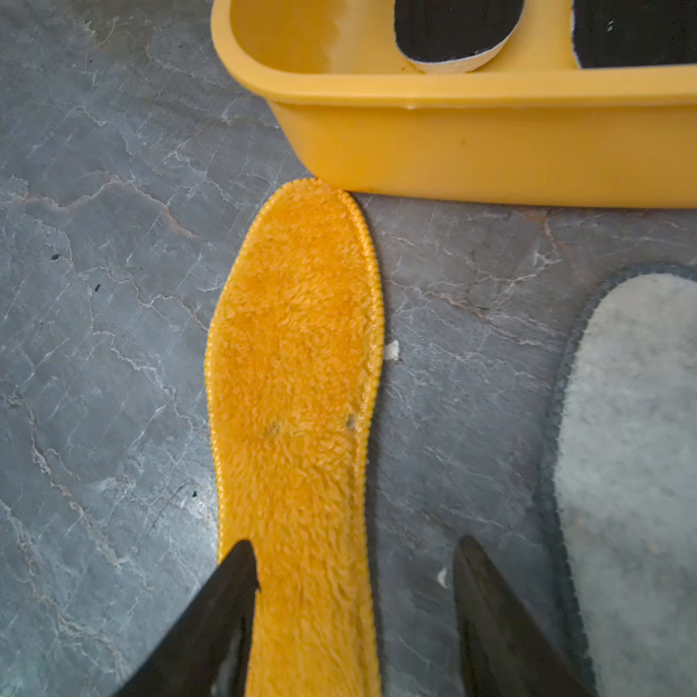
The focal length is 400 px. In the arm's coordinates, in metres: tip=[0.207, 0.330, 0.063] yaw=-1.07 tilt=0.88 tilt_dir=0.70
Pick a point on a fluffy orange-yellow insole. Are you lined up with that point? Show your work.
Fluffy orange-yellow insole: at (294, 340)
Where the gripper would land if lowered straight down: (382, 551)
Error right in the picture: about -0.035 m
Error up in the picture: about 0.076 m
Picture right, in the arm's axes = (cos(yaw), sin(yaw)) = (cos(-1.07), sin(-1.07)) = (0.480, -0.877)
Picture up, in the arm's axes = (-sin(yaw), cos(yaw)) = (0.877, 0.480)
Move = error right * picture right + error up * picture up = -0.035 * (0.480, -0.877) + 0.076 * (0.877, 0.480) = (0.050, 0.067) m
Goal = tip + move = (0.207, 0.330) + (0.050, 0.067) = (0.257, 0.397) m
Distance to move = sqrt(0.050^2 + 0.067^2) = 0.084 m
Lined up (within 0.02 m)? 0.084 >= 0.02, so no
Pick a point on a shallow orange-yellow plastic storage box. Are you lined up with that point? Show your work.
Shallow orange-yellow plastic storage box: at (532, 130)
Where the gripper would land if lowered straight down: (382, 551)
Error right in the picture: about 0.058 m
Error up in the picture: about 0.114 m
Picture right, in the arm's axes = (cos(yaw), sin(yaw)) = (cos(-1.07), sin(-1.07)) = (0.480, -0.877)
Picture up, in the arm's axes = (-sin(yaw), cos(yaw)) = (0.877, 0.480)
Move = error right * picture right + error up * picture up = 0.058 * (0.480, -0.877) + 0.114 * (0.877, 0.480) = (0.128, 0.004) m
Goal = tip + move = (0.207, 0.330) + (0.128, 0.004) = (0.335, 0.334) m
Distance to move = sqrt(0.128^2 + 0.004^2) = 0.128 m
Lined up (within 0.02 m)? 0.128 >= 0.02, so no
